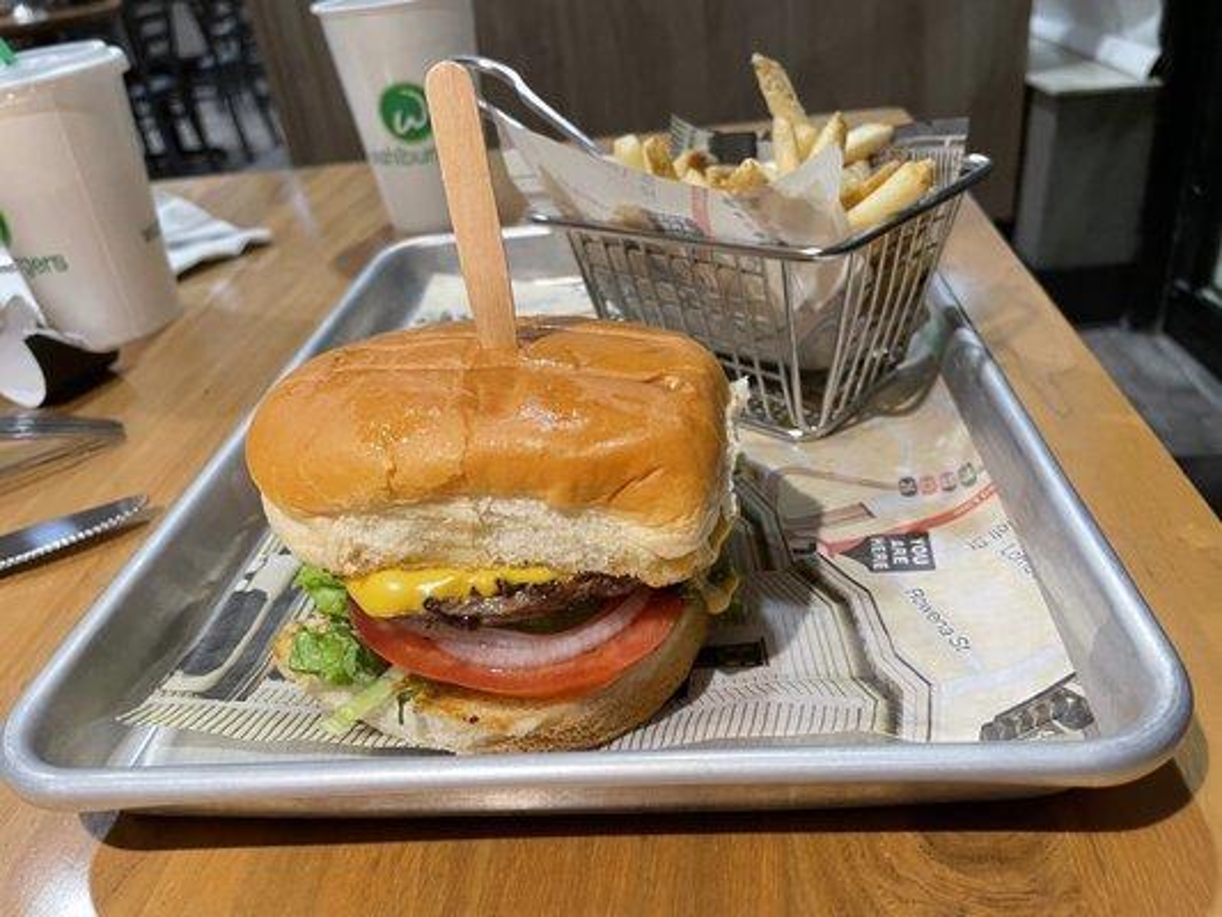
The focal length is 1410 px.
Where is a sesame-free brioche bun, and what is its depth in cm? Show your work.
Location: (503, 452)
Endpoints: (246, 457), (727, 448)
Size in pixels = sqrt((727 - 246)^2 + (457 - 448)^2) = 481 px
Real size: about 11.2 cm
Distance = focal length * real size / size in pixels = 1410 * 11.2 / 481 = 32.8 cm
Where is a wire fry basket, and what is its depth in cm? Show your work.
Location: (771, 287)
Endpoints: (533, 218), (922, 315)
Size in pixels = sqrt((922 - 533)^2 + (315 - 218)^2) = 401 px
Real size: about 12.5 cm
Distance = focal length * real size / size in pixels = 1410 * 12.5 / 401 = 44.0 cm
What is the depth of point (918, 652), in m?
0.344
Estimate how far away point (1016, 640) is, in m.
0.340
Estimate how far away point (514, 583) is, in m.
0.333
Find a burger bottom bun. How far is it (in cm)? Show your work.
Location: (521, 716)
Endpoints: (324, 707), (686, 675)
Size in pixels = sqrt((686 - 324)^2 + (707 - 675)^2) = 363 px
Real size: about 8.7 cm
Distance = focal length * real size / size in pixels = 1410 * 8.7 / 363 = 33.8 cm
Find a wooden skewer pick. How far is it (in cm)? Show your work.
Location: (471, 202)
Endpoints: (443, 60), (500, 349)
Size in pixels = sqrt((500 - 443)^2 + (349 - 60)^2) = 295 px
Real size: about 7.0 cm
Distance = focal length * real size / size in pixels = 1410 * 7.0 / 295 = 33.5 cm
